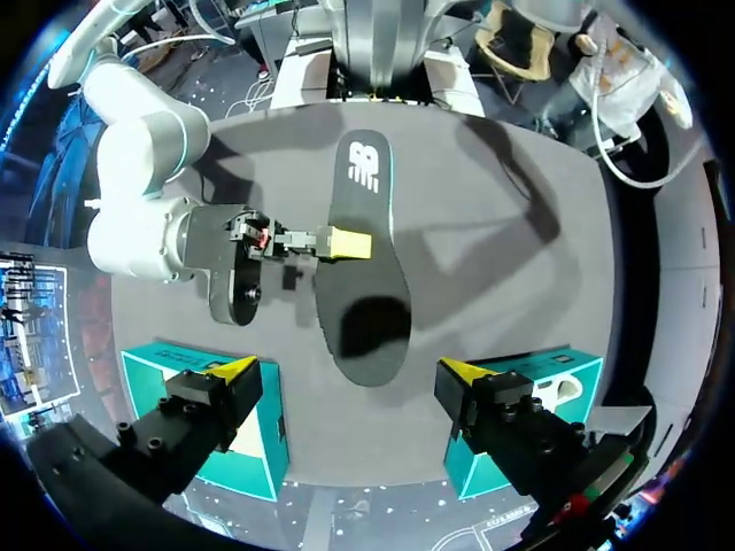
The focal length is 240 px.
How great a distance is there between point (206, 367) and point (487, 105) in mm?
2086

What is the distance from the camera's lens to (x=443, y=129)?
0.49 meters

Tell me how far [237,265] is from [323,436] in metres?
0.47

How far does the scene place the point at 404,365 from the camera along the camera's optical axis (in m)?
0.47

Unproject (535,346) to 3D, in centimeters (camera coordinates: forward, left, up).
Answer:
(46.8, -44.6, -18.2)

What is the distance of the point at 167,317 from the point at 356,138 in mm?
601

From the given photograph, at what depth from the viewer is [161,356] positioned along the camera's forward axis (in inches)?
14.73

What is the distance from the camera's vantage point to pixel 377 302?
0.22 metres

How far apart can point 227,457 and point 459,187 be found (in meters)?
0.87

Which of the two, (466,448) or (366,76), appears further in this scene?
(366,76)

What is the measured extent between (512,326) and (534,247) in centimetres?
20.0

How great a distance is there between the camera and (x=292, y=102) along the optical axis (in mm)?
721

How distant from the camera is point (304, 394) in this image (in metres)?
0.47

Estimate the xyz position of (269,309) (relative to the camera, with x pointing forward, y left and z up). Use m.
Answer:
(0.476, 0.181, -0.074)

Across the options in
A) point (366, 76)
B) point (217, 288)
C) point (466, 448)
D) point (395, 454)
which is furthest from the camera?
point (366, 76)

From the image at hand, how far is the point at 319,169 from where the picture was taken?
0.49 metres

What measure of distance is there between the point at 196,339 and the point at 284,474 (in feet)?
1.26

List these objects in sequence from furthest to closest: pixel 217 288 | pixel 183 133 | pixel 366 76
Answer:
pixel 366 76 > pixel 183 133 > pixel 217 288

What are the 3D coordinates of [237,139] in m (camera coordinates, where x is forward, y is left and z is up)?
(0.492, 0.303, 0.338)

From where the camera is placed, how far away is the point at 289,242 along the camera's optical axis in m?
0.20

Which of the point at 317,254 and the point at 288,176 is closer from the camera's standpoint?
the point at 317,254

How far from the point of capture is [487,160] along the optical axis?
1.585 feet

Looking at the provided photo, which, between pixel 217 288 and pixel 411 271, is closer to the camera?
pixel 217 288
